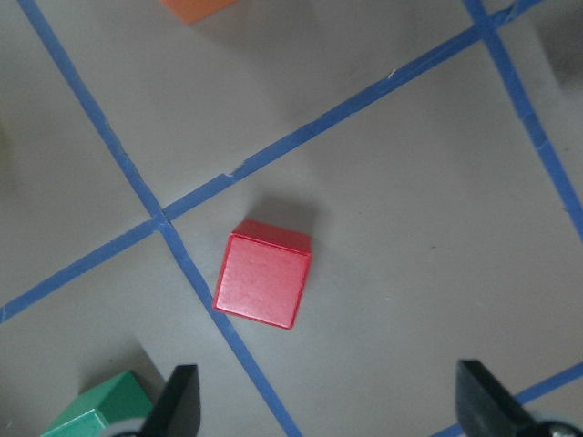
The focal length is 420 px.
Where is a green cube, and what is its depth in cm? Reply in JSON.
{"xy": [118, 400], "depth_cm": 28.2}
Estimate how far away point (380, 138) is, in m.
0.276
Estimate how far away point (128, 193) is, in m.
0.288
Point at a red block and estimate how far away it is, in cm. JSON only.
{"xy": [268, 259], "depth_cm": 24.3}
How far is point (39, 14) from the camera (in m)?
0.271
